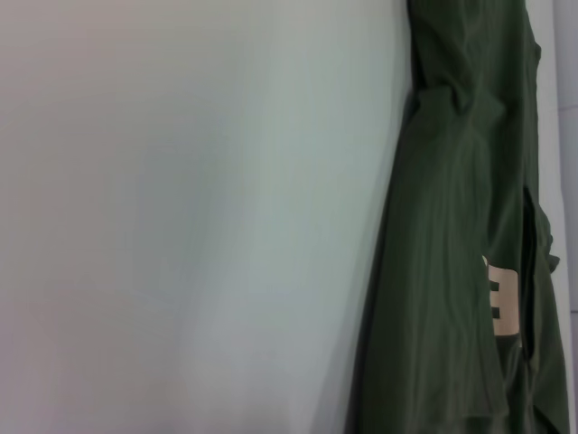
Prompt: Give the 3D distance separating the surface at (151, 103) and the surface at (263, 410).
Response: Roughly 3.7 inches

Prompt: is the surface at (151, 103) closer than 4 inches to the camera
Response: No

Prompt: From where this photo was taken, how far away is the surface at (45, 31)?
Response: Roughly 4.4 inches

